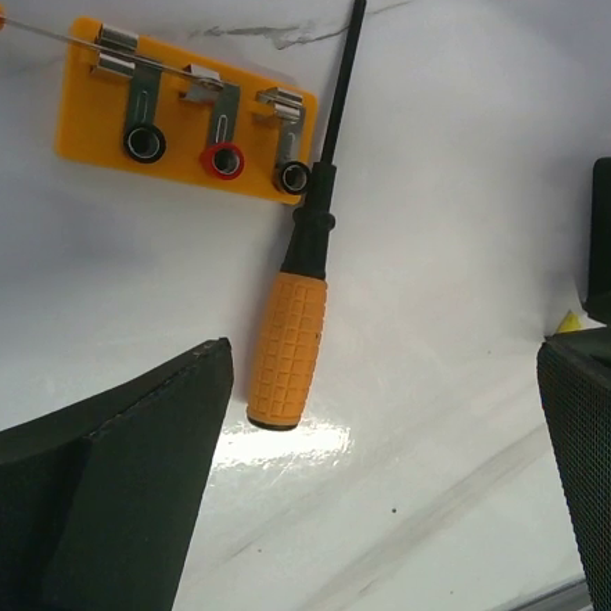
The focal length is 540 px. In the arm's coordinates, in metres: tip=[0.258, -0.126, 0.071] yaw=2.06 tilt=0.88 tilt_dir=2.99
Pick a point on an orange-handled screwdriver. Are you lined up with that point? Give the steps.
Orange-handled screwdriver: pixel (287, 353)
Spot straight below the gripper: (280, 307)
Gap right in the image ≈ 0.000 m
Gap up in the image ≈ -0.016 m
Image right, in the arm's axes = (cos(yaw), sin(yaw)) = (cos(2.06), sin(2.06)) = (-0.470, 0.883)
Image up, in the arm's axes = (-sin(yaw), cos(yaw)) = (-0.883, -0.470)
Move = gap right · image right + gap up · image up = 0.000 · (-0.470, 0.883) + (-0.016) · (-0.883, -0.470) = (0.014, 0.008) m
Target = tip + move = (0.258, -0.126) + (0.014, 0.008) = (0.272, -0.118) m
Distance to move = √(0.014² + 0.008²) = 0.016 m
Lined up (within 0.02 m)? 0.016 < 0.02, so yes
